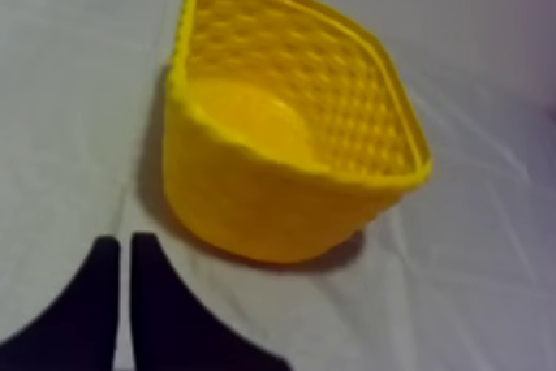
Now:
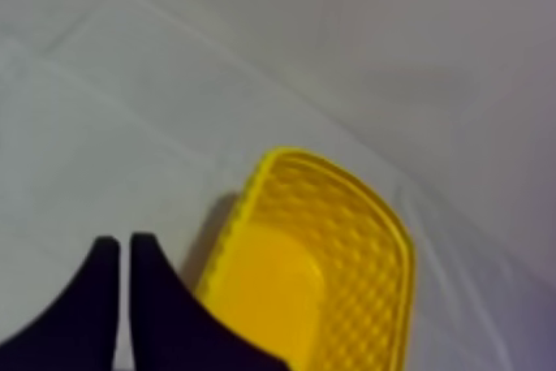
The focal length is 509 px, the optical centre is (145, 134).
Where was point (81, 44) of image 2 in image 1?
out of view
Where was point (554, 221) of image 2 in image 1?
[509, 32]
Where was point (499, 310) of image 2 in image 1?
[492, 127]
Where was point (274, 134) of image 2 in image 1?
hidden
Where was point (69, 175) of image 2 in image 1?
out of view
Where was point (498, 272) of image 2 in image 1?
[475, 96]
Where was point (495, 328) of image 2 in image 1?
[496, 143]
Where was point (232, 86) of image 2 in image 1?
out of view
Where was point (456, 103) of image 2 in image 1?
out of view
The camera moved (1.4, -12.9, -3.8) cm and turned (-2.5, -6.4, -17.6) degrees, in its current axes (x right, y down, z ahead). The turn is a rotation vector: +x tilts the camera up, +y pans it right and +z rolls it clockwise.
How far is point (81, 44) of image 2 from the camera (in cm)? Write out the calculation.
In image 1: out of view, so can't triangulate
Depth ≈ 55.0 cm
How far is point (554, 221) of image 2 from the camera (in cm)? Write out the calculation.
In image 1: (509, 32)
Lens distortion: too large to triangulate
Depth ≈ 57.4 cm
